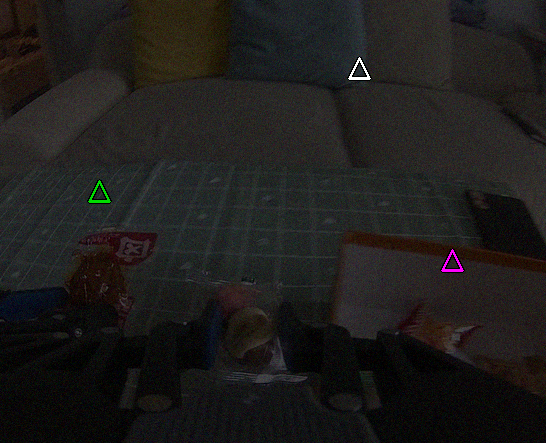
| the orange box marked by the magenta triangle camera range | 11.2 inches |
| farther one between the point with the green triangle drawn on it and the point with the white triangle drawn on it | The point with the white triangle drawn on it |
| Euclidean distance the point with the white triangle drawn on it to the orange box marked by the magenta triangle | 32.4 inches |
